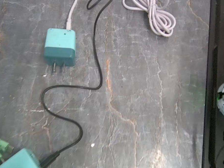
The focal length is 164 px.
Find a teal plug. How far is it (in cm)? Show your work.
Position in the image: (60, 47)
Endpoints: (44, 46), (75, 48)
Apparent span = sqrt((75 - 44)**2 + (48 - 46)**2) = 31 px
True span ~ 4.2 cm
Distance from the camera = focal length * true span / apparent span = 164 * 4.2 / 31 = 22.2 cm
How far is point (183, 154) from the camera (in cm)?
23.4
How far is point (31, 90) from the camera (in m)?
0.232
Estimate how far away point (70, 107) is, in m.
0.232
